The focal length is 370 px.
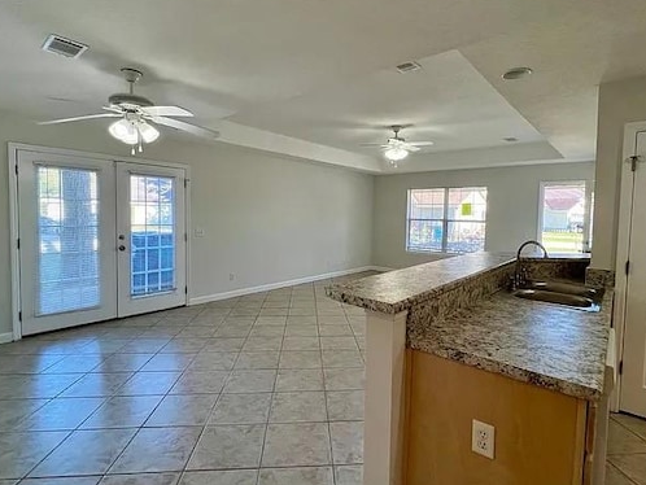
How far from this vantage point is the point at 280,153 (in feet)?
18.9

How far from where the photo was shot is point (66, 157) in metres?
4.17

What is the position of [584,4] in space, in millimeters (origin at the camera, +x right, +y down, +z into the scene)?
(1178, -1072, 1577)

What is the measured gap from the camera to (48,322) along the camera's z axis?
4.23 meters

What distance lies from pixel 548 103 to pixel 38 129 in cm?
502

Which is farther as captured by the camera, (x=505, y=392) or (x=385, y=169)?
(x=385, y=169)

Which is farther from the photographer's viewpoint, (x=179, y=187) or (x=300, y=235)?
(x=300, y=235)

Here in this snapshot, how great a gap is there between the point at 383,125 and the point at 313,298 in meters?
2.89

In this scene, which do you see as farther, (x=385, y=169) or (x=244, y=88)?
(x=385, y=169)

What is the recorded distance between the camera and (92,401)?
2.78 m

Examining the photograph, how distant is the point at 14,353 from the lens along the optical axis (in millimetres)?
3669

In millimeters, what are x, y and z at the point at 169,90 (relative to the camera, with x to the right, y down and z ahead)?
(-1272, -1271, 3042)

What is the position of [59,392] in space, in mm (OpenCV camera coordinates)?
(-2011, 1139, 2908)

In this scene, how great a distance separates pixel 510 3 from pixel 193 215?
4725 mm

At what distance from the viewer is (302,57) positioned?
7.57ft

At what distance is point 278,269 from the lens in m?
6.75

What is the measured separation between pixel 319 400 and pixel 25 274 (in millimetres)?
3472

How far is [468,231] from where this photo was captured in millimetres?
7386

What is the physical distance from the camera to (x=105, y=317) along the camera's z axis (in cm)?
464

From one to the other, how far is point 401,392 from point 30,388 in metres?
3.03

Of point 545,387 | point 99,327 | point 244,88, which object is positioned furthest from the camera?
point 99,327

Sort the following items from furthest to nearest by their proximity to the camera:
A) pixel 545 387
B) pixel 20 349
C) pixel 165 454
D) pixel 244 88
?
pixel 20 349 → pixel 244 88 → pixel 165 454 → pixel 545 387

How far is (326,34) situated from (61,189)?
371cm
